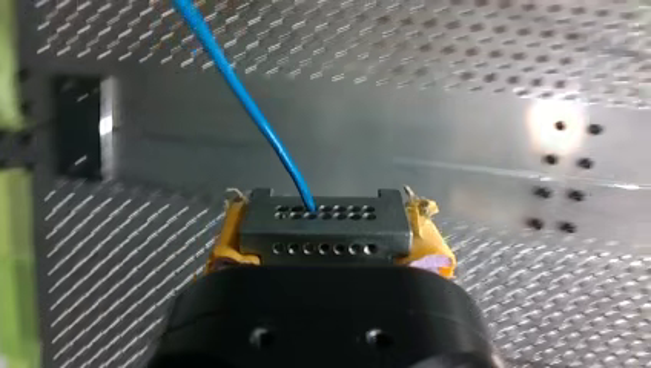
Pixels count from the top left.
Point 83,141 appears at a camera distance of 0.479 meters.
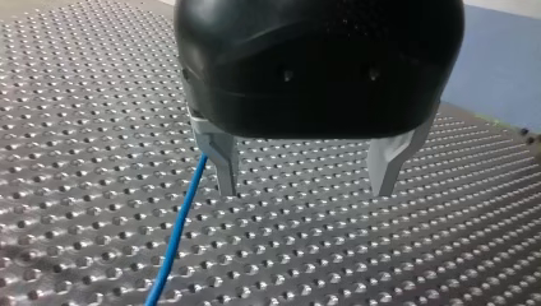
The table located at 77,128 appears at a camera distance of 0.347 meters.
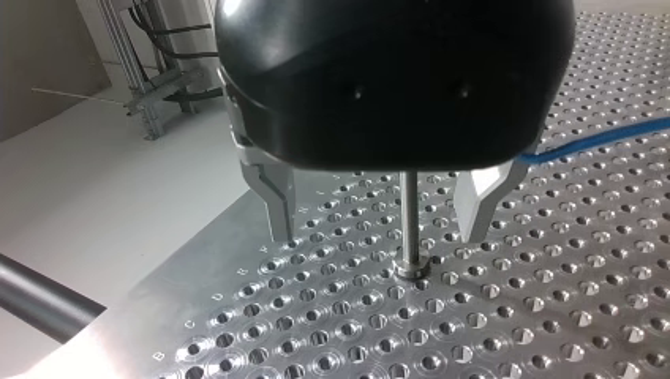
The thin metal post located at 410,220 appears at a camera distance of 0.229 meters.
